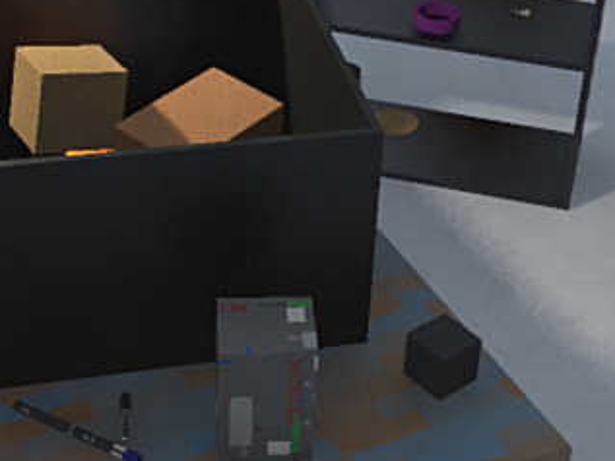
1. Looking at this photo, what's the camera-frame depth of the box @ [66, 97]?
~1.13m.
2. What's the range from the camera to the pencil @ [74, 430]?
~1.11m.
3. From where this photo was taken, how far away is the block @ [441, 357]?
~1.14m.
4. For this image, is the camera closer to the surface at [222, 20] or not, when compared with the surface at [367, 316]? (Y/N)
N.
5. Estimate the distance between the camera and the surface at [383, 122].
~2.93m.
